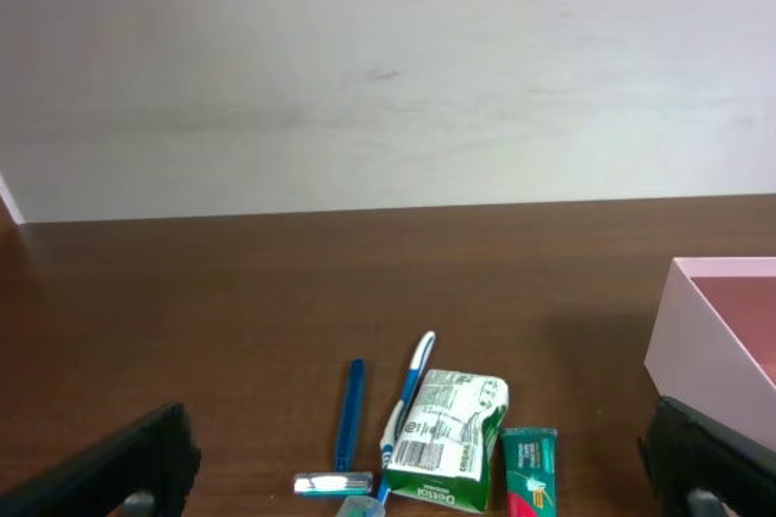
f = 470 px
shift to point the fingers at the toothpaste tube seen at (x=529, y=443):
65 mm right, 152 mm down
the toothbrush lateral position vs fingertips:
3 mm right
